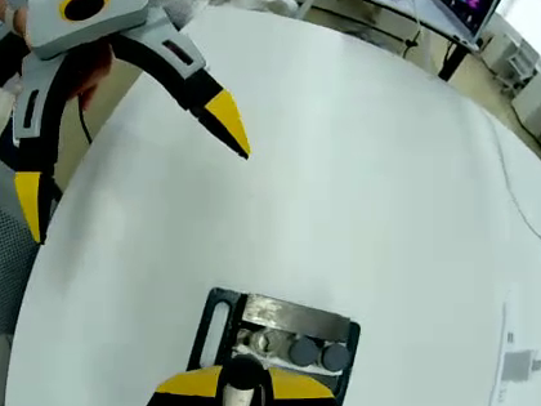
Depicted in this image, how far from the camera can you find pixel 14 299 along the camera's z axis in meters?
0.18

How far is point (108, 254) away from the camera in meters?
0.21

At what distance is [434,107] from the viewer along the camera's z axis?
1.326 feet

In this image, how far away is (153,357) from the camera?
0.18m

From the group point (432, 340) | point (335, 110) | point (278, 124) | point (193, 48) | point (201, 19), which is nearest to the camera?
point (193, 48)

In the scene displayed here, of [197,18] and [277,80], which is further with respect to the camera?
[197,18]

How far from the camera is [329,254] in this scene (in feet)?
0.81

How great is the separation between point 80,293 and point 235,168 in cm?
19.2

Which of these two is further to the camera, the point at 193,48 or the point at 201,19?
the point at 201,19

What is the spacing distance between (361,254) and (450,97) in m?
0.44

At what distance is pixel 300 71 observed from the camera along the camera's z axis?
36.5 cm

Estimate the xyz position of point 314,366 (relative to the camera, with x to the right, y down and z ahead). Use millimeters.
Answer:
(33, 108, 158)

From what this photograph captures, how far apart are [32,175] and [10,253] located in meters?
0.16

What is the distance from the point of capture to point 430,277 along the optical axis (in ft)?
0.85

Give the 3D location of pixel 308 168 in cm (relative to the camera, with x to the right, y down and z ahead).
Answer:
(4.0, -3.7, 28.7)

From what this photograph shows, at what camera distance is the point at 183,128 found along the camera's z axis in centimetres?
28.5

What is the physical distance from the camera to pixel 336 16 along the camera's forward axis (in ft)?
7.33

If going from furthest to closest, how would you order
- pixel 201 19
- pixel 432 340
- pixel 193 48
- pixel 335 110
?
pixel 201 19 → pixel 335 110 → pixel 432 340 → pixel 193 48

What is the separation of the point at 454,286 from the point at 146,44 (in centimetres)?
37.6

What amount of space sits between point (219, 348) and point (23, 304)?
20.2cm

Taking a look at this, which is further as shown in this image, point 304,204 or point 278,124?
point 278,124

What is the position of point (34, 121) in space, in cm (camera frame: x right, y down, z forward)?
(-14.2, -5.7, 11.7)

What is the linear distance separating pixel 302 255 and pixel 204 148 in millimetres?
147
